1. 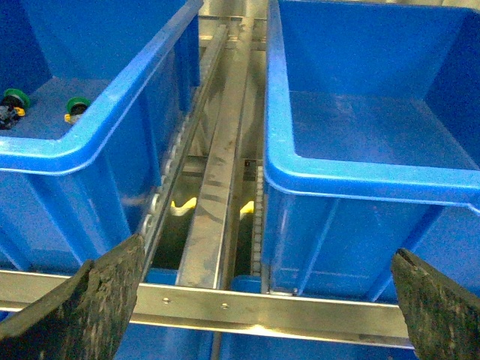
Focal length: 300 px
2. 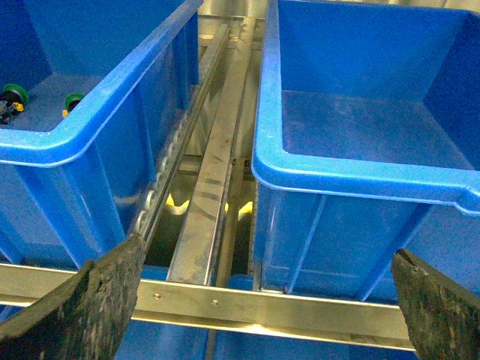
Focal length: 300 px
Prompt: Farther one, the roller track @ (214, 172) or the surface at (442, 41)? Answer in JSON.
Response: {"estimate": "surface at (442, 41)"}

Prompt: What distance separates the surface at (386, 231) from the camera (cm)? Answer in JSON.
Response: {"estimate_cm": 20.3}

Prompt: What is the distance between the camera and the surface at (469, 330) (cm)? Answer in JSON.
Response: {"estimate_cm": 7.0}

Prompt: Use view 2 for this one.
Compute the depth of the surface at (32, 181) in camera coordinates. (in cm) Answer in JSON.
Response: {"estimate_cm": 19.9}

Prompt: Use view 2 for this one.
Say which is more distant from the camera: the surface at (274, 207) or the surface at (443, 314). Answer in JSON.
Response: {"estimate": "surface at (274, 207)"}

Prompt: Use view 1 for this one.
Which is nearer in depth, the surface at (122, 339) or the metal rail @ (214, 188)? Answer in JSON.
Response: {"estimate": "surface at (122, 339)"}

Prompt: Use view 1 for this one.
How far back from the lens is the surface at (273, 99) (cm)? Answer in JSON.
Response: {"estimate_cm": 23.1}

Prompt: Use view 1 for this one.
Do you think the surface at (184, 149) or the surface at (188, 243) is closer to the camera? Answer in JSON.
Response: {"estimate": "surface at (188, 243)"}

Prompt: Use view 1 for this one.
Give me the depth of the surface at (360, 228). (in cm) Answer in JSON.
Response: {"estimate_cm": 20.5}

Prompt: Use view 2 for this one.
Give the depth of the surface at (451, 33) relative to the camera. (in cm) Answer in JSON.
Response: {"estimate_cm": 52.0}

